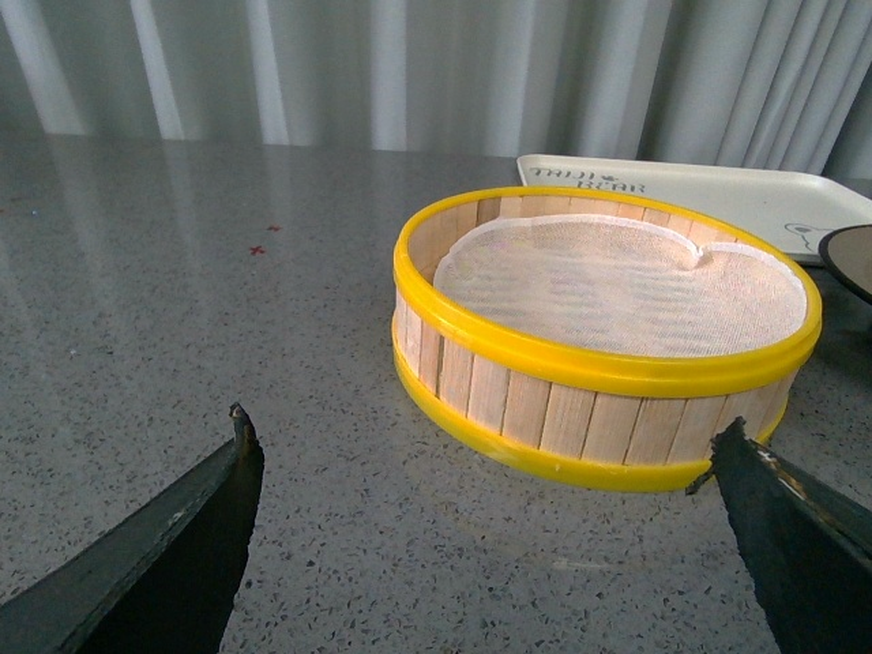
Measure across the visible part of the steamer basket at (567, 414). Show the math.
Physical size: about 17.8 cm
Opposite edges: (397, 298), (793, 377)
Size in the image = sqrt((793 - 397)^2 + (377 - 298)^2) = 404 px
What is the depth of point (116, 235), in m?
0.45
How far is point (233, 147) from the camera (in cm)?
70.8
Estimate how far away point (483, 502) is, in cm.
22.5
